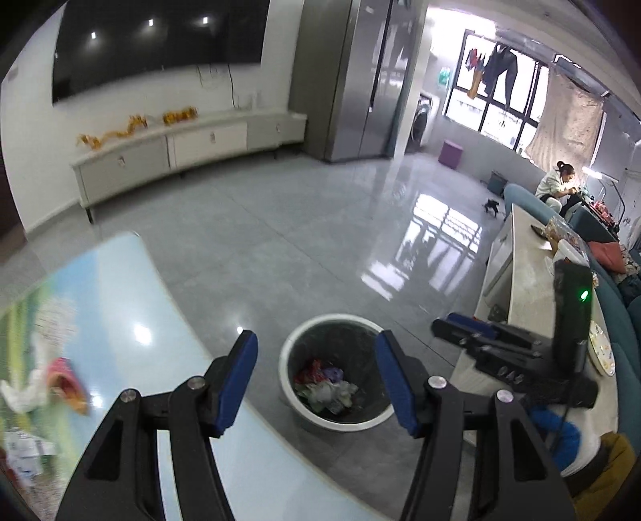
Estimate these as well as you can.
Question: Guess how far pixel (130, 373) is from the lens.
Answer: Around 0.2 meters

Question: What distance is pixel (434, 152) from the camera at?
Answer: Around 3.2 meters

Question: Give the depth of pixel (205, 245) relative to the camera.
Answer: Around 1.0 meters

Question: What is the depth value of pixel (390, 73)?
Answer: Around 1.7 meters

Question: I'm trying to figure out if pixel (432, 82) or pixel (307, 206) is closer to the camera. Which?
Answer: Pixel (307, 206)

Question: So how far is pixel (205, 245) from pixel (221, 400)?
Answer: Around 1.1 meters

